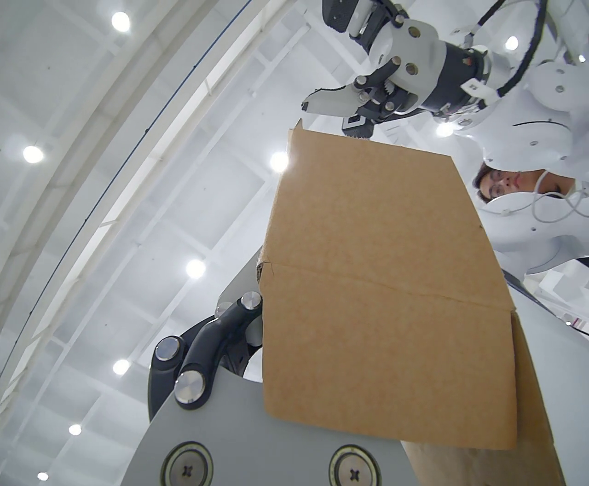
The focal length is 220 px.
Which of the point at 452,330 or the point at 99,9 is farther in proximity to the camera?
the point at 99,9

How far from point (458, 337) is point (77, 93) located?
11.676 ft

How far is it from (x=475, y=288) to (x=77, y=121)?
9.828 feet

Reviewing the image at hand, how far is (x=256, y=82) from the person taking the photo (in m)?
2.721

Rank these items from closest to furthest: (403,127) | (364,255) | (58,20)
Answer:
(364,255)
(58,20)
(403,127)

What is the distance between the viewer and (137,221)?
2.864 meters

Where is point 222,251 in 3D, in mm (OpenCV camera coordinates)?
(-802, 180, 3124)

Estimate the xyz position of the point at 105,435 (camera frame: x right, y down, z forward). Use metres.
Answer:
(-2.951, 3.349, 3.575)

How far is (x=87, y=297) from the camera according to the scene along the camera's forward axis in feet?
9.776

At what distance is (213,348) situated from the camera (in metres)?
0.071

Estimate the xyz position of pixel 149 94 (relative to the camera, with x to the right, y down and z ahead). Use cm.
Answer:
(-143.7, -162.4, 238.8)

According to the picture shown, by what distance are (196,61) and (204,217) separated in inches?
71.63

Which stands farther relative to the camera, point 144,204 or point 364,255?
point 144,204

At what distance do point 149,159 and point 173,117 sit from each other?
20.40 inches

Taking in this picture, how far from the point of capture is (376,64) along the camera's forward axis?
0.193 metres

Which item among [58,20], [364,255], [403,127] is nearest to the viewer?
[364,255]

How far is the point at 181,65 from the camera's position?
2.378 meters

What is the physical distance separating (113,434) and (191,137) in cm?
496.1

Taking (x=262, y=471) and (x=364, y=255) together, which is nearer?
(x=262, y=471)

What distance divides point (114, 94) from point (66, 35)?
3.162ft

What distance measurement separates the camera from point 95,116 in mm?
2131

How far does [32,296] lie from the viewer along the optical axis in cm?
267.3

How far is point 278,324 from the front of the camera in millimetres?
63
